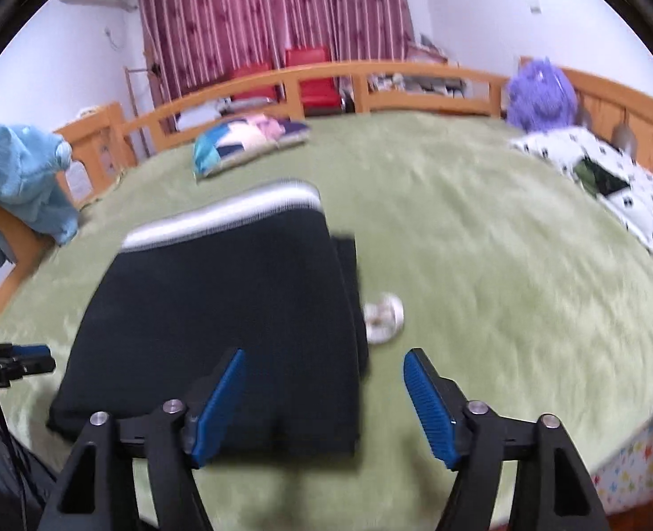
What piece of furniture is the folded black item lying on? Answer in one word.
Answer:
Bed
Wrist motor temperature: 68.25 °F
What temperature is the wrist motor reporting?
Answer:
The wrist motor is reporting 68.25 °F.
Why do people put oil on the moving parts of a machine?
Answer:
Oil reduces friction, so the parts move smoothly and wear out more slowly.
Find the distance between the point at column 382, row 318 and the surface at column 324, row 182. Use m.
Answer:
0.348
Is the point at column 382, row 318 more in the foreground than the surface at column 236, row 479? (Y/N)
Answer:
N
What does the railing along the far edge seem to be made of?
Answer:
It seems to be made of wood.
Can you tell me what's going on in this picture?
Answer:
Two black gripper fingers with blue pads reach toward a folded black cloth item with a white band, with pillows and plush items around it.
